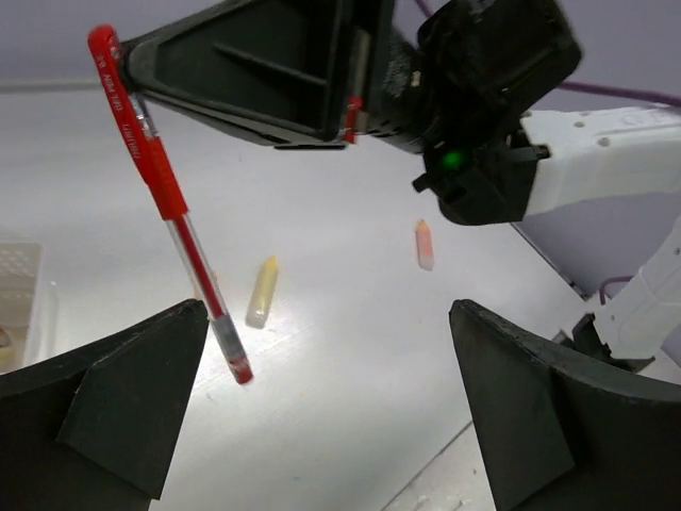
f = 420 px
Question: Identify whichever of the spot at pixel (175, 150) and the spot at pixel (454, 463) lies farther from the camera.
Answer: the spot at pixel (175, 150)

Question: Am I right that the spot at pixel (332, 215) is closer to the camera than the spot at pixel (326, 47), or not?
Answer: no

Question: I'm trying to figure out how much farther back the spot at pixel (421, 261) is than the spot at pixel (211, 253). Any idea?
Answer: about 14.4 cm

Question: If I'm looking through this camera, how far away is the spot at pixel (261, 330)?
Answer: about 49.2 cm

